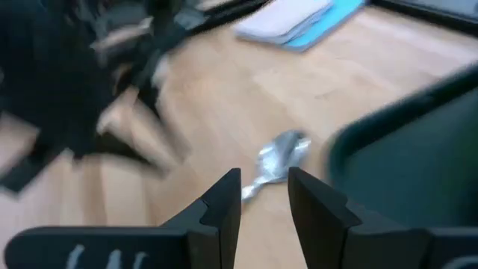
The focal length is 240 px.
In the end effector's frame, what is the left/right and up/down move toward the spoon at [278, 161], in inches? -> It's 1.2 inches to the right and 2.5 inches down in the gripper's frame.
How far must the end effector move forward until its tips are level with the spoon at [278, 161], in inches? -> About 5.5 inches along the axis.
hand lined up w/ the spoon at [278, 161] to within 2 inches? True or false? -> false
